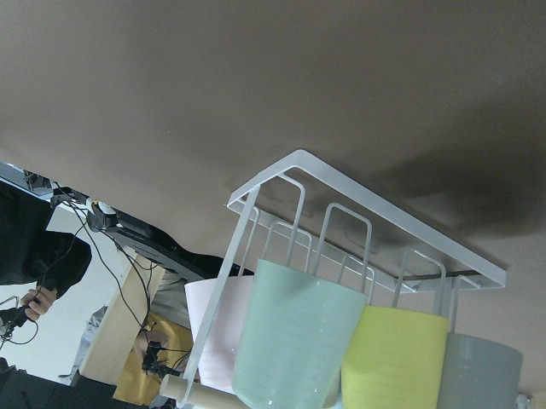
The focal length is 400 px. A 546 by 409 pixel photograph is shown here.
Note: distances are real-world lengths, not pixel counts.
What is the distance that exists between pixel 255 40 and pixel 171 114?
4.49 inches

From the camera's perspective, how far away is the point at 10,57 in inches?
11.36

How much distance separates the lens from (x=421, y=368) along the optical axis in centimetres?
25.2

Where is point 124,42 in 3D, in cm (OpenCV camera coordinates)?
(-8.8, -9.7, 23.3)

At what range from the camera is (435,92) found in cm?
19.2

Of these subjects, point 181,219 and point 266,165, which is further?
point 181,219

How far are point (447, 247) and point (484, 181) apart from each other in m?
0.093

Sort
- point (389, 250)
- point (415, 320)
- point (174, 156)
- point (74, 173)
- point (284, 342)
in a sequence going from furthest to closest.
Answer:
point (74, 173) > point (389, 250) > point (174, 156) > point (415, 320) > point (284, 342)

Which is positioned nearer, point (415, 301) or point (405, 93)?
point (405, 93)

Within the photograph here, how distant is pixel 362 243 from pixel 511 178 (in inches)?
7.06

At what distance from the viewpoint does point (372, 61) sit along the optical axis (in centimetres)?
18.8

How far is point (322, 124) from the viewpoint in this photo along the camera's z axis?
24.5cm

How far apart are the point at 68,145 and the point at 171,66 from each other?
22.5 centimetres

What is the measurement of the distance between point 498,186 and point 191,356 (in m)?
0.230

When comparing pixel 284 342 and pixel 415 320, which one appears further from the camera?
pixel 415 320

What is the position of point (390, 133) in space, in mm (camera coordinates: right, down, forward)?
(68, -43, 232)

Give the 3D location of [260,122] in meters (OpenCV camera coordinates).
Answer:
(-0.009, -0.056, 0.264)

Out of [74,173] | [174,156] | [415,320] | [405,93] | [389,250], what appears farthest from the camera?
[74,173]

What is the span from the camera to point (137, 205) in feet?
1.723

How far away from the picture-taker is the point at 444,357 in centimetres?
27.3

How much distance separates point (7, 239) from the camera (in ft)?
4.695

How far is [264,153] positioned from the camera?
0.299 m

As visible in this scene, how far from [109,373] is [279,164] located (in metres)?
1.058
